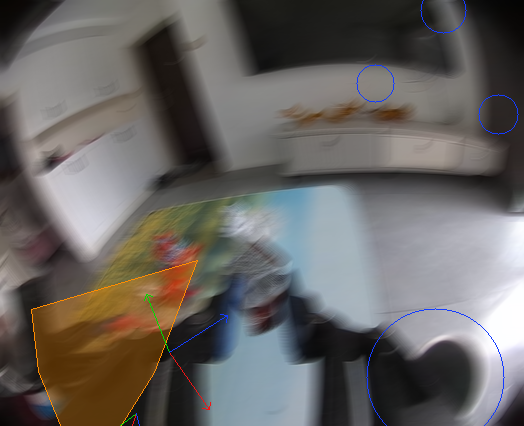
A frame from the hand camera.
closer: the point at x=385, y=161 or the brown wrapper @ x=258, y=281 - The brown wrapper @ x=258, y=281
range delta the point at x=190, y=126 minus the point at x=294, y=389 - 181.4 cm
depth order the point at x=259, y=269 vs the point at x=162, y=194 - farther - The point at x=162, y=194
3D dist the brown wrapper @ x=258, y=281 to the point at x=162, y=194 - 220.6 cm
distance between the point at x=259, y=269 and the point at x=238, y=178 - 164.5 cm
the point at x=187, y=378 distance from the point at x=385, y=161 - 138.9 cm
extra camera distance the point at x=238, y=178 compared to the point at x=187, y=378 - 164.8 cm
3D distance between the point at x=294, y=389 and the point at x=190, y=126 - 238.7 cm
